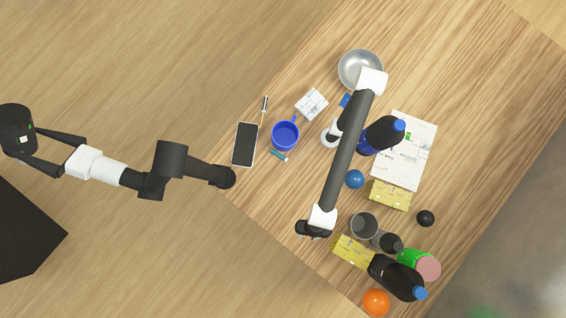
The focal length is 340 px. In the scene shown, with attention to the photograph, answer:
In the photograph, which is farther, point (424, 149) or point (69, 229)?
point (69, 229)

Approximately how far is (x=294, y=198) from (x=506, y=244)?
65.1cm

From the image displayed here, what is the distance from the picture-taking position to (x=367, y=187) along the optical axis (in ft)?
3.722

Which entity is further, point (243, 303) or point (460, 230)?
point (243, 303)

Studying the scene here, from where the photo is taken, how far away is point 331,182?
770 millimetres

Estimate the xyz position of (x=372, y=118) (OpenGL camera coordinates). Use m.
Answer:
(0.308, 0.138, -1.183)

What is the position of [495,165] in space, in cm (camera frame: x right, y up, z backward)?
(73.3, -2.3, -118.2)

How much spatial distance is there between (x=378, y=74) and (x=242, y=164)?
1.874 feet

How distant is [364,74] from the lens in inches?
28.33

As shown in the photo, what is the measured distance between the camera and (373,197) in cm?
107.5

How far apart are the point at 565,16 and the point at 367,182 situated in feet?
6.336

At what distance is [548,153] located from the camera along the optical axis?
115.2cm

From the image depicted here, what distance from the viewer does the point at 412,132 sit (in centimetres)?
117.1

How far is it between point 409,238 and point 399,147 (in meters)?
0.308

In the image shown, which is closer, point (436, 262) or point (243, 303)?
point (436, 262)

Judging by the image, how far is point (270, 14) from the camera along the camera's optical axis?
1995 mm

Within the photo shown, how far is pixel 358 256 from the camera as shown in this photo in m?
1.049
